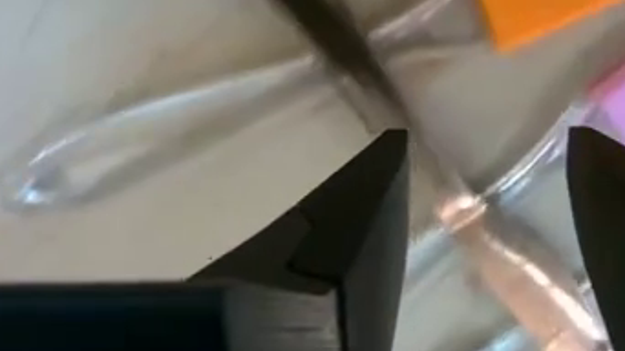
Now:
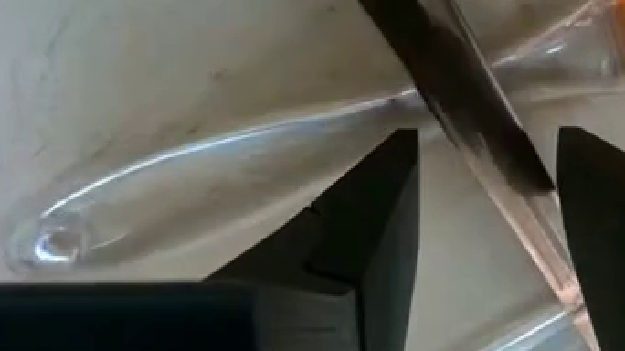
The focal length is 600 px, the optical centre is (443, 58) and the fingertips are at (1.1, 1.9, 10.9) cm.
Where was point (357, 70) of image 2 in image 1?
[266, 43]
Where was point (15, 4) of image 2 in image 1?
out of view
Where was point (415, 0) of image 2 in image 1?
out of view
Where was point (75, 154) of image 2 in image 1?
[51, 115]
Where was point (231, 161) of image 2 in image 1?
[174, 119]
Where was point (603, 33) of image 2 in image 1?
[461, 8]
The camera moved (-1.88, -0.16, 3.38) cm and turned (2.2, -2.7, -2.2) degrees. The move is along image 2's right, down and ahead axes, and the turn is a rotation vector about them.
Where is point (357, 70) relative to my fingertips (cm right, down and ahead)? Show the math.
Same point in image 1: (266, 43)
Lens distortion: small
Without the rotation = (266, 43) rotated by (-2.2, 2.7, 2.2) degrees = (297, 60)
Shift in x = 297 - 357 = -60 px
Pixels from centre = 297 - 443 = -146 px
Depth = (focal length * move right - pixels from centre * move ahead) / shift = (600 * (-1.88) - (-146) * 3.38) / (-60) = (-1128 - (-493.48)) / (-60) = -634.52 / (-60) = 10.6 cm
Right of the camera = (x - centre x) * depth / focal length = (357 - 443) * 10.6 / 600 = -1.5 cm
Down from the camera = (y - centre y) * depth / focal length = (70 - 58) * 10.6 / 600 = 0.2 cm
Offset = (right, down, depth) - fingertips = (-1.5, 0.2, 10.6) - (1.1, 1.9, 10.9) = (-2.6, -1.7, -0.3) cm
Between the fingers? maybe
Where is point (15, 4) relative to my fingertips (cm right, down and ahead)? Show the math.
Same point in image 1: out of view, so can't triangulate
Estimated depth: about 9.8 cm
Right of the camera = (x - centre x) * depth / focal length = (15 - 443) * 9.8 / 600 = -7.0 cm
Down from the camera = (y - centre y) * depth / focal length = (4 - 58) * 9.8 / 600 = -0.9 cm
Offset = (right, down, depth) - fingertips = (-7.0, -0.9, 9.8) - (1.1, 1.9, 10.9) = (-8.1, -2.8, -1.1) cm
Between the fingers? no
